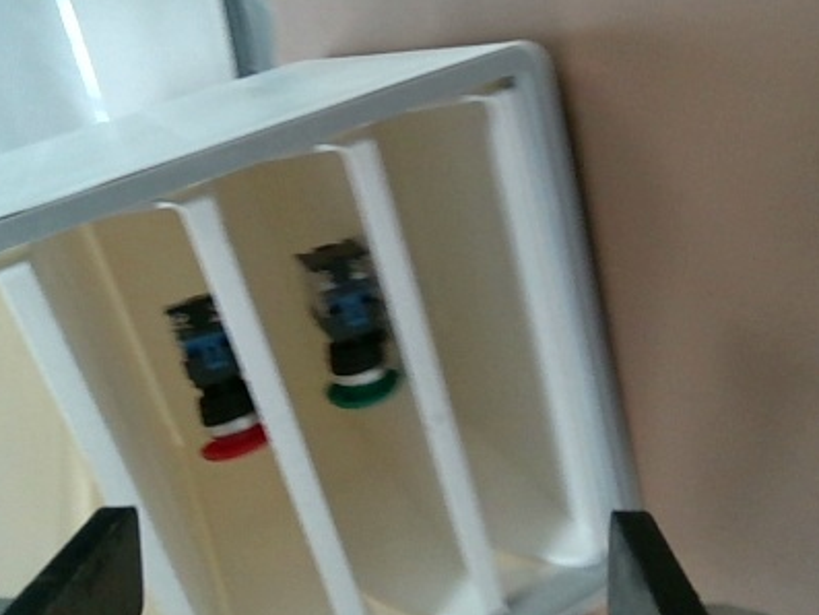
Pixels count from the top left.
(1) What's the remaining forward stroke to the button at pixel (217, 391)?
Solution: Roughly 21.3 centimeters
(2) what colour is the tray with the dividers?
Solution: it's white, with a creamy tint inside.
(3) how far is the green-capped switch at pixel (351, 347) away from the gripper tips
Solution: Roughly 22.9 centimeters
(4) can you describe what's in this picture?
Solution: a white divided bin sits on a pinkish-brown surface, with two push-button switches inside, one red-capped and one green-capped, and dark gripper fingertips at the bottom corners.
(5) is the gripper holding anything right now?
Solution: no, nothing is visible between its fingers.
